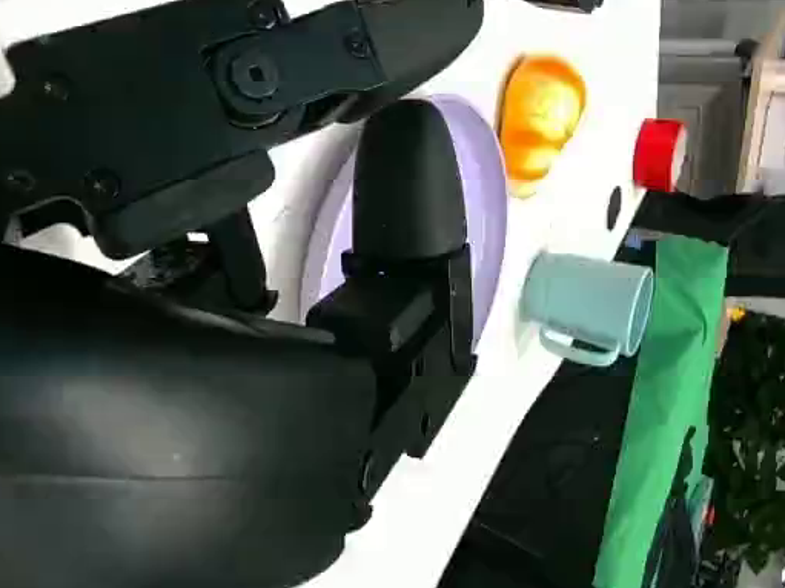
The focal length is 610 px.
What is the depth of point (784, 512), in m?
3.89
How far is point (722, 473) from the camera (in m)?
4.11
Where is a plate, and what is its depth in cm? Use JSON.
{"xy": [489, 220], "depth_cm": 40.6}
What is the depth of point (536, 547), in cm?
78.6
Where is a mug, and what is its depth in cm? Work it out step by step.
Position in the image: (590, 307)
Edge pixels: (519, 298), (647, 321)
Size in the image = √((647 − 519)² + (321 − 298)²) = 130 px
Real size ≈ 11.2 cm
Depth = focal length × real size ÷ size in the image = 610 × 11.2 ÷ 130 = 52.6 cm
